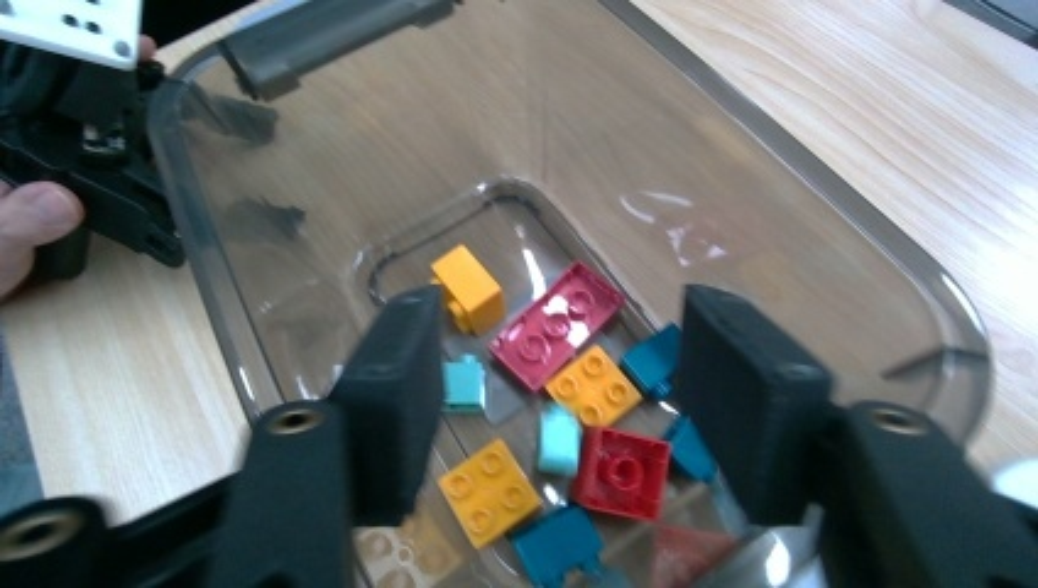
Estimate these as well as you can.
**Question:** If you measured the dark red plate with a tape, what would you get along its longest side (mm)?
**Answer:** 63 millimetres

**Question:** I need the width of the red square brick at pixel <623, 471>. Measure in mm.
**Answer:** 34 millimetres

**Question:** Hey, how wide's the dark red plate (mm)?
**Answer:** 30 millimetres

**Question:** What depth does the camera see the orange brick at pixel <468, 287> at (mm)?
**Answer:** 244 millimetres

